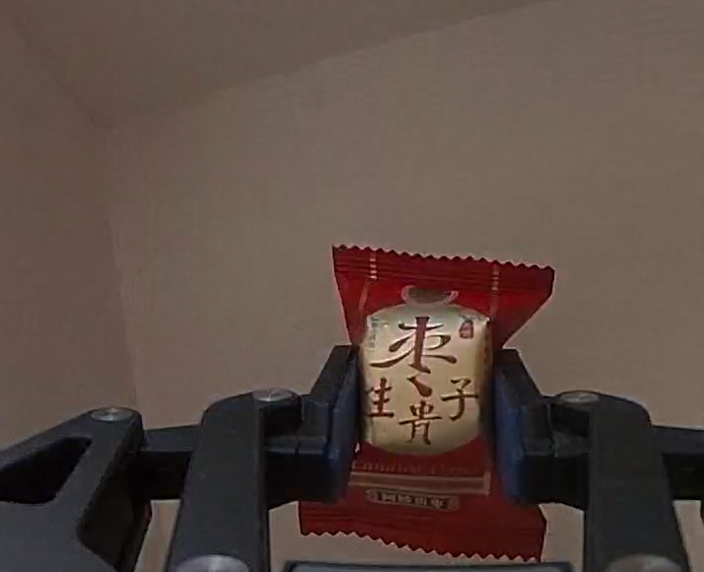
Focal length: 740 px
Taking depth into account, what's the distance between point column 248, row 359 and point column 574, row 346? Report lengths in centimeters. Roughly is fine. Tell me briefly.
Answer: Approximately 10 cm.
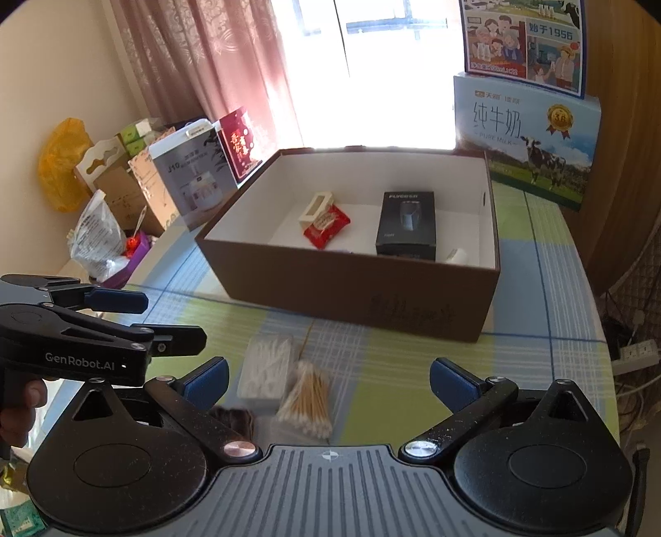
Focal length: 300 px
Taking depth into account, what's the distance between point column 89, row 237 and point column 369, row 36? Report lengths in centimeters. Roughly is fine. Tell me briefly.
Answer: Approximately 162 cm.
